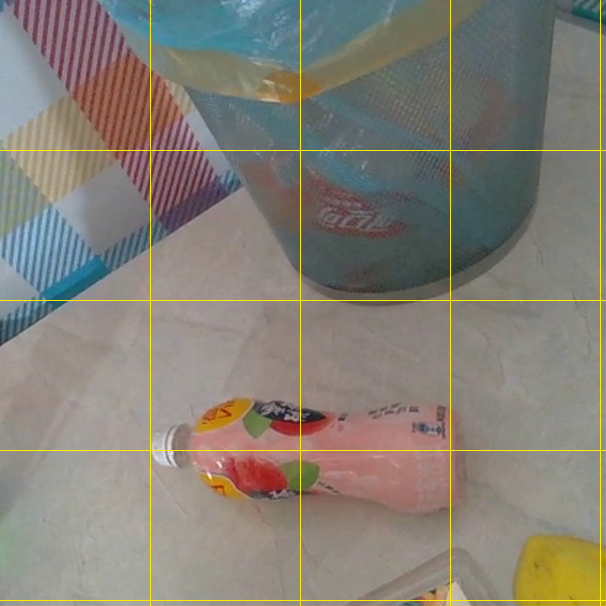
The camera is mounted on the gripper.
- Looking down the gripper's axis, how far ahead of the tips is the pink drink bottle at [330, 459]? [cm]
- about 21.0 cm
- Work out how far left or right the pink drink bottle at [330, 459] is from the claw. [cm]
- 6.3 cm right
